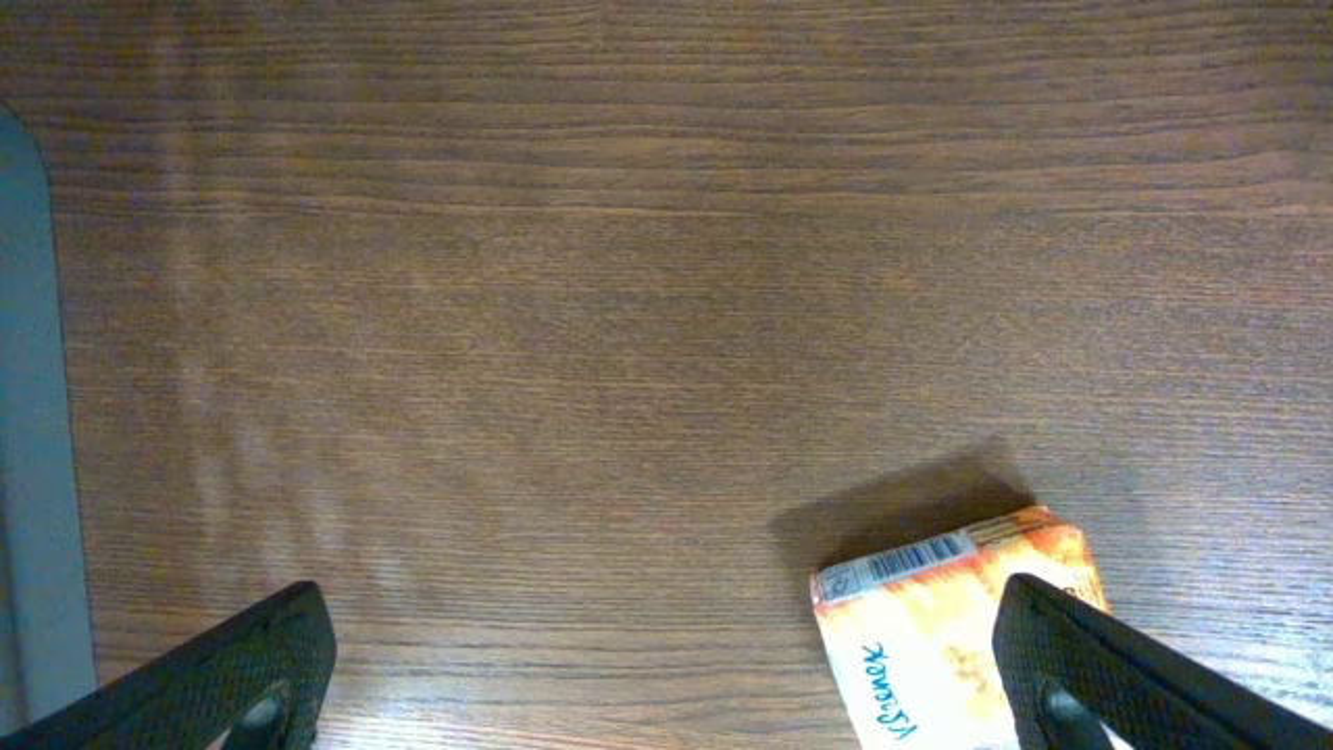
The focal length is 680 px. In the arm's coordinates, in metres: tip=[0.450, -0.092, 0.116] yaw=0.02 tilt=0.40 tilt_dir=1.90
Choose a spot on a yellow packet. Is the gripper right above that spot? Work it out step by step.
Yellow packet: at (904, 601)
Spot straight below the gripper: (713, 452)
Gap right in the picture: about 0.055 m
Gap up in the picture: about -0.036 m
Picture right, in the arm's axes = (cos(yaw), sin(yaw)) = (cos(0.02), sin(0.02)) = (1.000, 0.020)
Picture up, in the arm's axes = (-sin(yaw), cos(yaw)) = (-0.020, 1.000)
Move = gap right * picture right + gap up * picture up = 0.055 * (1.000, 0.020) + (-0.036) * (-0.020, 1.000) = (0.056, -0.035) m
New position = tip + move = (0.450, -0.092) + (0.056, -0.035) = (0.506, -0.127) m
Length of the move = sqrt(0.056^2 + (-0.035)^2) = 0.066 m
Lined up (within 0.02 m)? 0.066 >= 0.02, so no
